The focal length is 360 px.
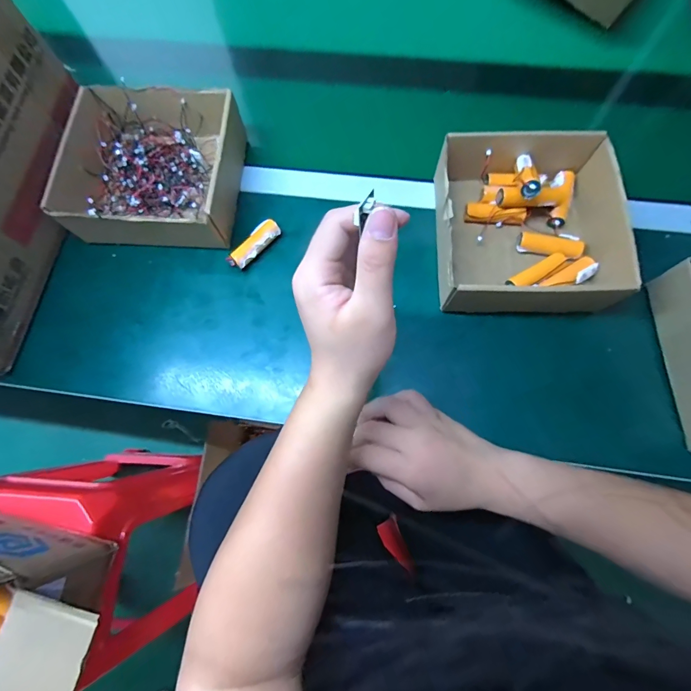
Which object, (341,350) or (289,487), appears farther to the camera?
(289,487)

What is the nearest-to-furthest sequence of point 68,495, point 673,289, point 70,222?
point 673,289 < point 70,222 < point 68,495

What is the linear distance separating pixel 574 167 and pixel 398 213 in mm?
352

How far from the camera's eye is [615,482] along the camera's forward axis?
0.341 m

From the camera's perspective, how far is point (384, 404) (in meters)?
0.358

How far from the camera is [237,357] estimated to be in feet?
1.402

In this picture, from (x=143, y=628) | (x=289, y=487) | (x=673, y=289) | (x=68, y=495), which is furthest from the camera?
(x=143, y=628)

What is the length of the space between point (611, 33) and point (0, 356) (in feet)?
3.287

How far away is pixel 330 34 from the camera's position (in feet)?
2.290

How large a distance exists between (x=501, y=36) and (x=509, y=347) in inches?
23.62

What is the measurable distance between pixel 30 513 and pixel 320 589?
67.3cm

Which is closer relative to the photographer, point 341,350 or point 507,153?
point 341,350

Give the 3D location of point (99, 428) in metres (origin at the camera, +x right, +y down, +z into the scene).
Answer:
(-0.827, 0.278, 1.196)

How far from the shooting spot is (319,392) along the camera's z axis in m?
0.261

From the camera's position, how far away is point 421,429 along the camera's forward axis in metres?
0.343

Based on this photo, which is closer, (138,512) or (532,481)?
(532,481)

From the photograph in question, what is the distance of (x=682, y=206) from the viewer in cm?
46.4

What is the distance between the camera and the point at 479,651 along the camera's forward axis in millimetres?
349

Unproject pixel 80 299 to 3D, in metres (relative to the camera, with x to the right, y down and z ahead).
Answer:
(-0.343, -0.060, 0.460)

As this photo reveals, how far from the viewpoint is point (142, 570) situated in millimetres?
1028

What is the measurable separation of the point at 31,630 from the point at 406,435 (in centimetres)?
43.1

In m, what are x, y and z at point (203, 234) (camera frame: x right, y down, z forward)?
(-0.167, -0.131, 0.420)

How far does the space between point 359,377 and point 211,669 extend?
8.82 inches
